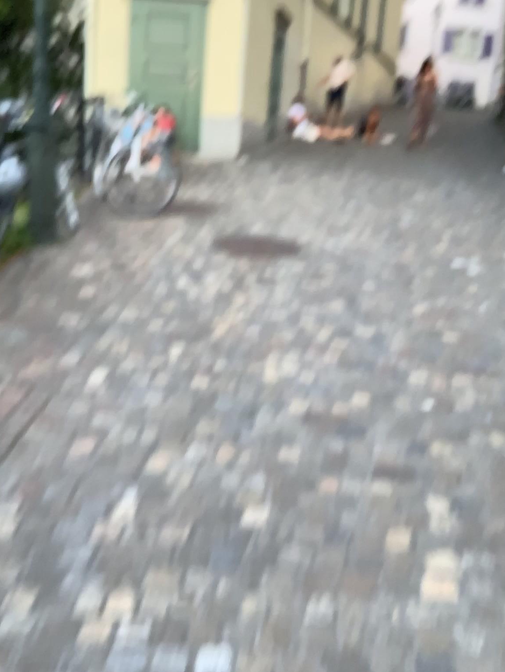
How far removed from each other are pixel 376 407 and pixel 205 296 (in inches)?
68.2

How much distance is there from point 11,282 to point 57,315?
726 millimetres

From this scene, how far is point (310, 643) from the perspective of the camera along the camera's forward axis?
178 cm

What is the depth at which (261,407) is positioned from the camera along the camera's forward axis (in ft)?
10.1

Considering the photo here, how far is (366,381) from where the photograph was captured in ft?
11.2

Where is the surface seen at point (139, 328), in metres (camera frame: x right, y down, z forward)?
(-0.62, -0.04, 3.91)

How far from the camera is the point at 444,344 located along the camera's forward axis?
400 cm

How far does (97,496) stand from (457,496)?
4.06 feet

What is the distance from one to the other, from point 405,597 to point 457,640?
194mm

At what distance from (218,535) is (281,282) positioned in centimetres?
294

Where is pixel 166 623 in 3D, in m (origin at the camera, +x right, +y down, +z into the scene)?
(-0.22, 0.74, 1.83)

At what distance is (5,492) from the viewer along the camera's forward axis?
2.37 metres

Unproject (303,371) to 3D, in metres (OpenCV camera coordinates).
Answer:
(0.25, 0.17, 3.49)

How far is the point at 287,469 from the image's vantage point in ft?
8.50

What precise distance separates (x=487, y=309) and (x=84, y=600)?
3580 millimetres

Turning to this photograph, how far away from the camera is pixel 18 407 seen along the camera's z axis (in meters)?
2.97

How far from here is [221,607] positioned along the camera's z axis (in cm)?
190

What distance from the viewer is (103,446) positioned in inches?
106
